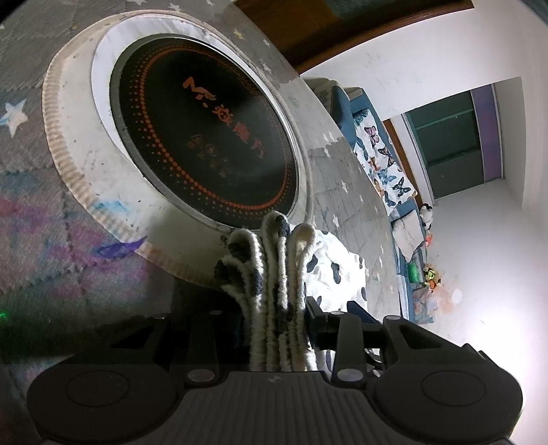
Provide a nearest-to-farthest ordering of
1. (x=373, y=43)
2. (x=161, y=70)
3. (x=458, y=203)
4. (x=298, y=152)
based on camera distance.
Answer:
(x=161, y=70) → (x=298, y=152) → (x=373, y=43) → (x=458, y=203)

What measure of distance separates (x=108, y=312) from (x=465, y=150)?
3.91 meters

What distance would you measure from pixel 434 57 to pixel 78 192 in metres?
2.42

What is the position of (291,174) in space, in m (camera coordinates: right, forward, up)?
(0.018, 0.293, 0.078)

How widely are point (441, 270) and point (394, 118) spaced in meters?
1.99

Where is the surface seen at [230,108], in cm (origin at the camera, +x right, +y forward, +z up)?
(-4.6, 23.0, 13.4)

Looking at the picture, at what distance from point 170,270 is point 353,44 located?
7.141 ft

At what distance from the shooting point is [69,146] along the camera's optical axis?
94 millimetres

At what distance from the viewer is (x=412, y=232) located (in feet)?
9.09

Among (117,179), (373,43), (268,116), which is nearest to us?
(117,179)

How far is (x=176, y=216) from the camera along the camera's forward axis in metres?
0.15

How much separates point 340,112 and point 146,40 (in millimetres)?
1467

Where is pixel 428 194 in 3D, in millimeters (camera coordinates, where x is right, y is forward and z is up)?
(2132, 3066, 647)

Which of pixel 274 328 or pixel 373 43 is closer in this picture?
pixel 274 328

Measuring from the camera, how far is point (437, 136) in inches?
103.17

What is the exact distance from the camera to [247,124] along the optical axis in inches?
9.69

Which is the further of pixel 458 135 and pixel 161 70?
pixel 458 135

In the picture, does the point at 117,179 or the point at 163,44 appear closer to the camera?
the point at 117,179

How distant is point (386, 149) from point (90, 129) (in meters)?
2.35

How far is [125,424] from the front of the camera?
0.120ft

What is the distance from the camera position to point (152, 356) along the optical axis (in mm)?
65

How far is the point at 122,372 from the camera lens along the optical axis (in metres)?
0.05

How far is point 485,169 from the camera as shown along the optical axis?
273.2 cm
